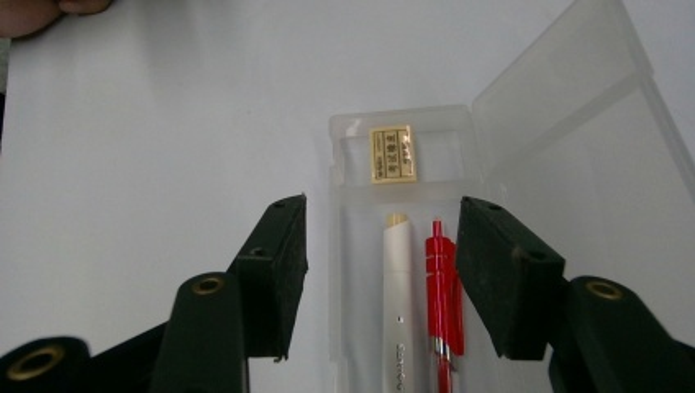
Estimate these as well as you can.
**What's the 3D distance the small eraser at (392, 146) to the red pen at (445, 290)?**
74 mm.

**Can the hand, opened 11 mm, get around the small eraser at (392, 146)? Yes or no?**
No.

**How far from the camera would you say the red pen is?**
154 mm.

